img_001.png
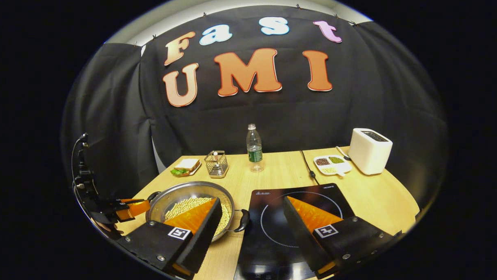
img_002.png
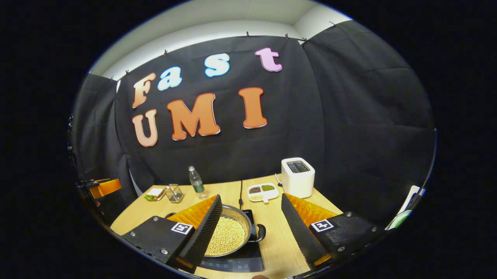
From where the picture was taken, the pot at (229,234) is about 28.5 centimetres away.
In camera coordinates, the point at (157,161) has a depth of 79.0 centimetres.
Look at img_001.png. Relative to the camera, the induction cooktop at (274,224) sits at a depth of 23.2 centimetres.
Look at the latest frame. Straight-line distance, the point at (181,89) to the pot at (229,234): 99.0 centimetres.
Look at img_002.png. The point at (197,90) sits 75.0 centimetres from the camera.
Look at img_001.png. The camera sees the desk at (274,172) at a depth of 52.7 centimetres.
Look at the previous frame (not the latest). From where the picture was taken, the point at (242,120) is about 75.0 centimetres away.
